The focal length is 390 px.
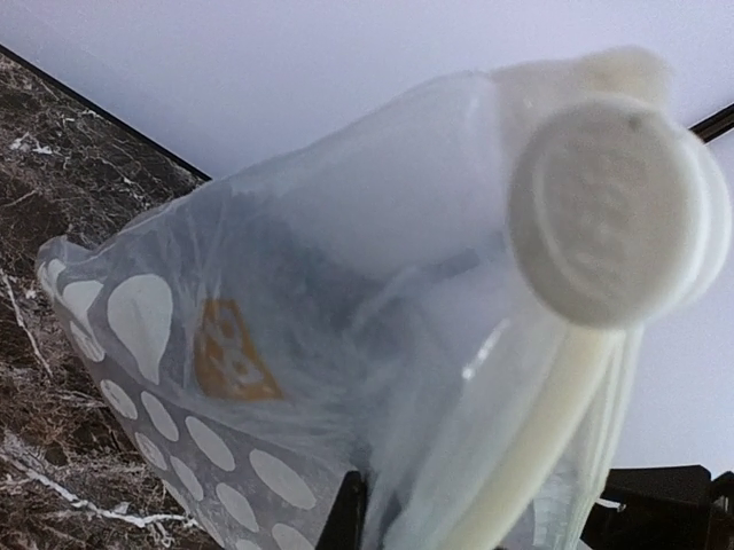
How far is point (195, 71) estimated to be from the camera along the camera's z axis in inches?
14.19

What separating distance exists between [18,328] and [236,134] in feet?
1.073

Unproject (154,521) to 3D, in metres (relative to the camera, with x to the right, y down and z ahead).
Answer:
(-0.148, 0.179, 0.222)

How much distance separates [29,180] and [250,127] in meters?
0.261

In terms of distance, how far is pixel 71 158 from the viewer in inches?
11.46

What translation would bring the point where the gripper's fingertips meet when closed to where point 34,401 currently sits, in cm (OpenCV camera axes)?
(-21.8, 3.0, 10.0)

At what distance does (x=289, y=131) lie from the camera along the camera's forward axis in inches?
17.81

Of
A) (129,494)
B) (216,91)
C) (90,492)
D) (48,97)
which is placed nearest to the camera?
(90,492)

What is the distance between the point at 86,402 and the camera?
22.6cm

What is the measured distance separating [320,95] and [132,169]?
0.737ft

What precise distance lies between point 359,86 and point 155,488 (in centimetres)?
44.6

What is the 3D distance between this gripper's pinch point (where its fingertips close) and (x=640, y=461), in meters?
0.581

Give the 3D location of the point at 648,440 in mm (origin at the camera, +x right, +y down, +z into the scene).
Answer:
(429, 242, 434)

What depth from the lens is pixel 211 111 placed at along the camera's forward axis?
0.406 m

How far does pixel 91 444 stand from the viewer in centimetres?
21.5

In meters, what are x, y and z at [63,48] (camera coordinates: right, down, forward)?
(-0.310, -0.241, 0.286)

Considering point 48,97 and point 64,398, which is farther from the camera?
point 48,97

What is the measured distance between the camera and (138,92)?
1.178 feet

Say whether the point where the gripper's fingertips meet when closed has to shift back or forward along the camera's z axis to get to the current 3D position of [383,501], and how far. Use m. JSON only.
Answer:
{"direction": "back", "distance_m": 0.018}

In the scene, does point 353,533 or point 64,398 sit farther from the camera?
point 64,398

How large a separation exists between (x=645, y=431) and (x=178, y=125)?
754 millimetres

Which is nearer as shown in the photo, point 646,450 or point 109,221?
point 109,221

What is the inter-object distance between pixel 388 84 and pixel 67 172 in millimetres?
357

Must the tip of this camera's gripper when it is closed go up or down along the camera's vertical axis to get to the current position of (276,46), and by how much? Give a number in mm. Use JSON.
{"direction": "up", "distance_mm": 296}

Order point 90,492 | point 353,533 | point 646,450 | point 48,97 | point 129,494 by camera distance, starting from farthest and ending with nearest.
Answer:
point 646,450 → point 48,97 → point 129,494 → point 90,492 → point 353,533

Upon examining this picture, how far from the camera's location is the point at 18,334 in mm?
201

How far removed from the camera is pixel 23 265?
0.727 ft
